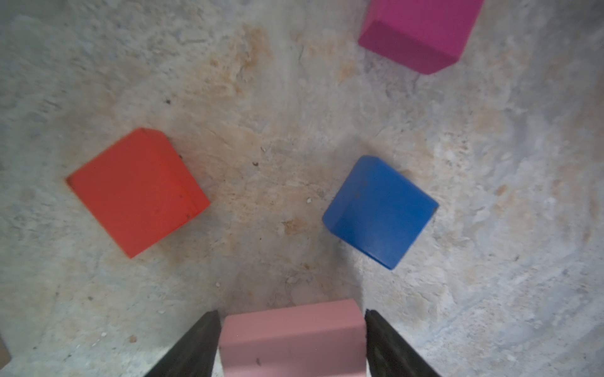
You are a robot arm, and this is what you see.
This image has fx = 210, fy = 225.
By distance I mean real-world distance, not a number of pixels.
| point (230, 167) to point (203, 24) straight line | 1.8 inches |
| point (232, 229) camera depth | 3.5 inches |
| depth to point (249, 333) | 3.3 inches |
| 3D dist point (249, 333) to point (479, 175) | 4.5 inches |
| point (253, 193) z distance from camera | 3.4 inches |
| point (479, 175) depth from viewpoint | 3.6 inches |
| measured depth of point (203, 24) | 2.8 inches |
